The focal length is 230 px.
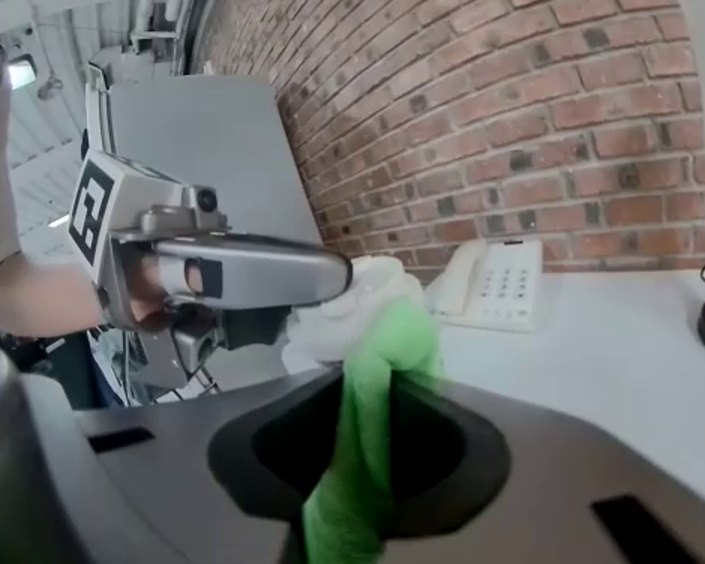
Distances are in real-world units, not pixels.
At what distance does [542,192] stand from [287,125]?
0.822m

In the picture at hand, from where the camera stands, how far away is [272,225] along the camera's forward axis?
0.631m

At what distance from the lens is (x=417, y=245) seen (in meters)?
0.573

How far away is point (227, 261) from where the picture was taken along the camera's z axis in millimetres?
103

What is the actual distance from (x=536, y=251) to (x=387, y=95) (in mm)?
466

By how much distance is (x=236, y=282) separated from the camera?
0.349 ft

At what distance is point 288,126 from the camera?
70.1cm

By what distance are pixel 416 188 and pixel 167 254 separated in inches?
20.06

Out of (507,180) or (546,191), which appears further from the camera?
(507,180)

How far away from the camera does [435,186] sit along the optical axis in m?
0.457

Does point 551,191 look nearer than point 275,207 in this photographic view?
Yes

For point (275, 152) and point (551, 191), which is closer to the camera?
point (551, 191)

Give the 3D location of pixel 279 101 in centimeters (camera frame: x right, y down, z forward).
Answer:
(-28.3, -65.7, 66.8)

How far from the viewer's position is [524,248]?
1.161 feet

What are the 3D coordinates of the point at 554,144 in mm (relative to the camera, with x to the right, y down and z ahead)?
(342, -226, 256)

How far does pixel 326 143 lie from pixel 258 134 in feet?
0.685

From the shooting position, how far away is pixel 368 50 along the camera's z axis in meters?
0.378

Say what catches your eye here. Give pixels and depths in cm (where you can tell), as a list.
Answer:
- cloth (363, 449)
- white container (371, 294): 12.2 cm
